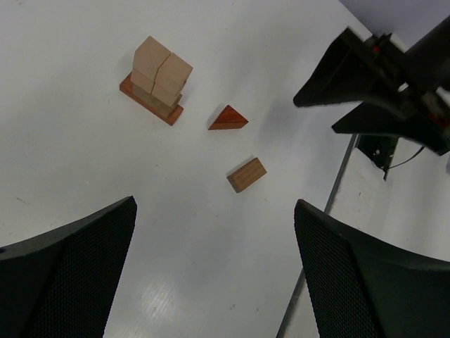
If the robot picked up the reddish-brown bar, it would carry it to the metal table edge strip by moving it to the right in the frame.
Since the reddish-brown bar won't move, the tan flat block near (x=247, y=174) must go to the left in the image to meet it.
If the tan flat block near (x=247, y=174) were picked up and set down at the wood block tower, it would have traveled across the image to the left.
